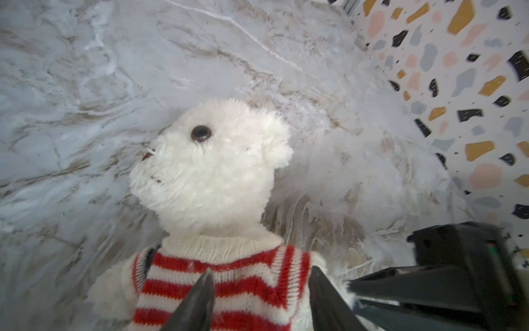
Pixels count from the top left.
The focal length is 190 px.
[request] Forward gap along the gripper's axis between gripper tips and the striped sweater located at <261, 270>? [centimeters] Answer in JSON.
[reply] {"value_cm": 2.2}
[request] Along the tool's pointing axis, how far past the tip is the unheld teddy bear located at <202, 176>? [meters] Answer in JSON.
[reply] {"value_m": 0.058}
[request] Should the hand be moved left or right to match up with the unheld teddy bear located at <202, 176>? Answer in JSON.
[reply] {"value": "left"}
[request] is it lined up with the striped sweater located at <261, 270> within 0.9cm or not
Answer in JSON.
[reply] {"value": false}
